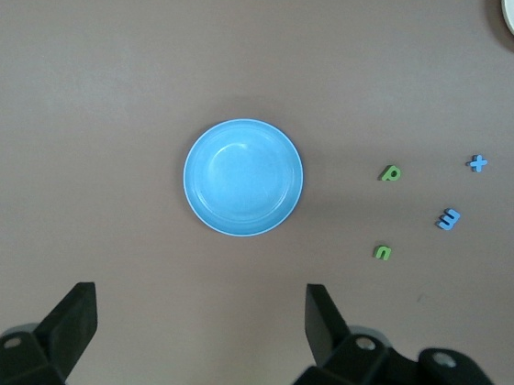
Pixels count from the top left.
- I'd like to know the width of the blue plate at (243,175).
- Around 20.1 cm.
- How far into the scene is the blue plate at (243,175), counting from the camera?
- Around 61.3 cm.
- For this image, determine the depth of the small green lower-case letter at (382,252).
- Around 64.1 cm.
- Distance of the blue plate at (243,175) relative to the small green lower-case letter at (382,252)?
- Around 29.0 cm.
